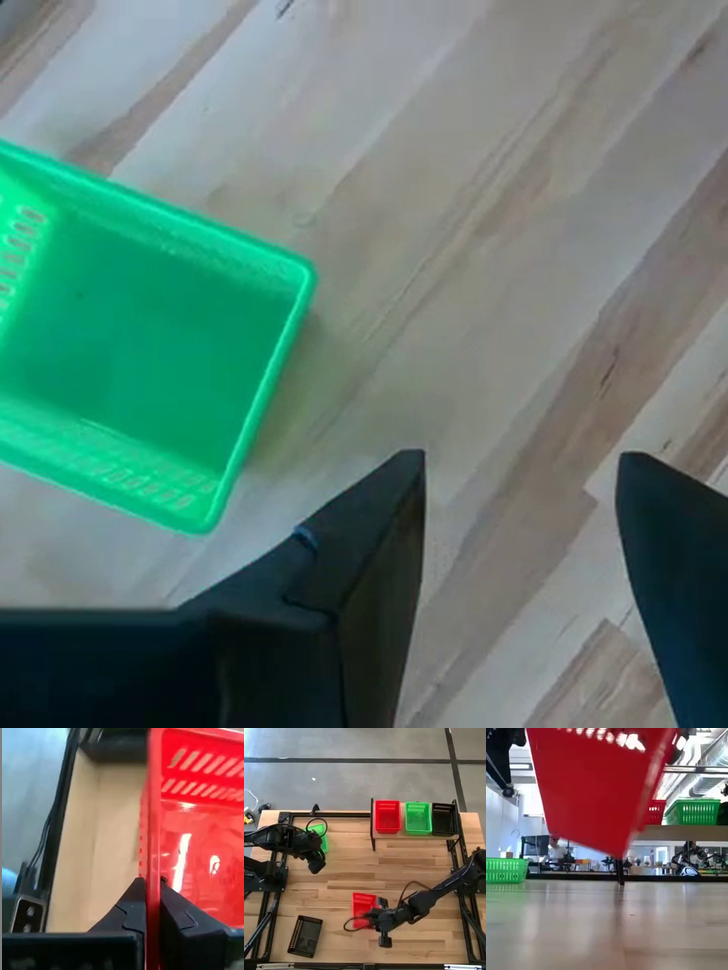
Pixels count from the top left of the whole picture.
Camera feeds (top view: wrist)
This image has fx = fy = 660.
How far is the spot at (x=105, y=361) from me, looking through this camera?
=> ~32.6cm
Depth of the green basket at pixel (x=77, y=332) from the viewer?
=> ~32.9cm
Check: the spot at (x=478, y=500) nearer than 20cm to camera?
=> no
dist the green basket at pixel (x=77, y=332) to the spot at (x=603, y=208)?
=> ~25.3cm
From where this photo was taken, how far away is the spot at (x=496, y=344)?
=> ~30.0cm
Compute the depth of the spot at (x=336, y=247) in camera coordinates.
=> ~31.4cm
